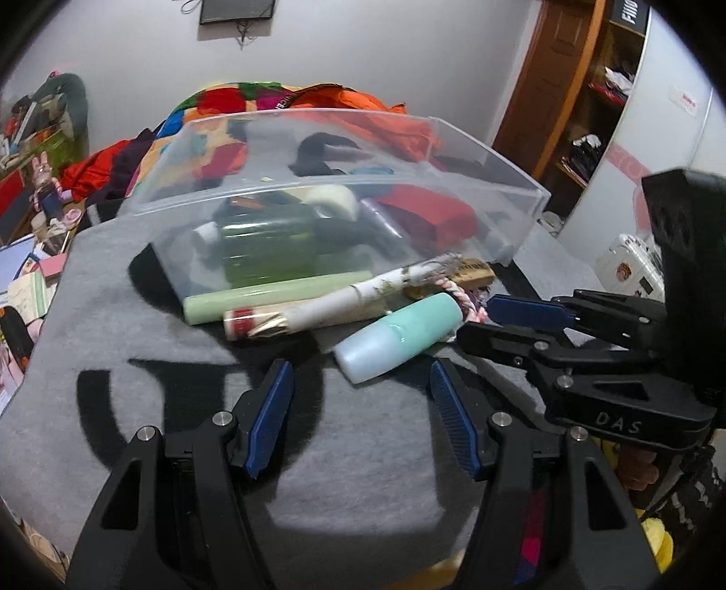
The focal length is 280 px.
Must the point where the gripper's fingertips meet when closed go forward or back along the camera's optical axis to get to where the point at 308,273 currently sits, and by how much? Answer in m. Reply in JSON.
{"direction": "forward", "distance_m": 0.022}

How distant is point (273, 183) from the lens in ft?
0.345

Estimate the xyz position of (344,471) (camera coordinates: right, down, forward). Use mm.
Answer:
(-8, 72, 96)

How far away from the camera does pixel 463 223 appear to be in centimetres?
16.2

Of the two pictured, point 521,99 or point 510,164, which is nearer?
point 510,164

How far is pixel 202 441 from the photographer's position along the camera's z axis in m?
0.060

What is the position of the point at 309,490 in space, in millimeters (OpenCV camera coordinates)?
(-21, 77, 88)

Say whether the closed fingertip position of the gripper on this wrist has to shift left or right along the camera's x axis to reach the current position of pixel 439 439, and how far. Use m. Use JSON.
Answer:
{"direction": "right", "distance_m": 0.035}

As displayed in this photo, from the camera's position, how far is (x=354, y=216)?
13.2 centimetres

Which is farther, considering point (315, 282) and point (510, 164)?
point (510, 164)

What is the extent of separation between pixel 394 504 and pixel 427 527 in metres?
0.018

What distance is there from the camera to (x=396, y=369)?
0.441ft

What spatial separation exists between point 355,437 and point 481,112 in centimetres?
251.7

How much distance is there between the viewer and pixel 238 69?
3.506ft

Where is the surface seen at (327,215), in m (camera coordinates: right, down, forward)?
(-0.017, -0.036, 0.126)

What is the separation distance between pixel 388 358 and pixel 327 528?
0.080 meters

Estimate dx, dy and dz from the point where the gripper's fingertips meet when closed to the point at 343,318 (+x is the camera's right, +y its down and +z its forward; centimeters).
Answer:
(-1.0, -2.2, 1.2)

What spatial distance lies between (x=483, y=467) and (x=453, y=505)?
0.053 m

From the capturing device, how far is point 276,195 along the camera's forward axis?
109 millimetres

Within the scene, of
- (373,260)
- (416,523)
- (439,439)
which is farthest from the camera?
(373,260)

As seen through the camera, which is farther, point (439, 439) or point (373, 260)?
point (373, 260)

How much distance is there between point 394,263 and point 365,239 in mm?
32

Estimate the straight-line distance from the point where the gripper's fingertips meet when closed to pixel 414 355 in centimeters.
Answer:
2.6

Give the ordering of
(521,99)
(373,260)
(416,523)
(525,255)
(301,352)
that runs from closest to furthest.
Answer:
1. (416,523)
2. (301,352)
3. (373,260)
4. (525,255)
5. (521,99)

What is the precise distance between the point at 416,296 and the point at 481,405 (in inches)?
3.33

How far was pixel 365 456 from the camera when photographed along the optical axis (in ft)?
0.334

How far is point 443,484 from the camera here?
9.5 centimetres
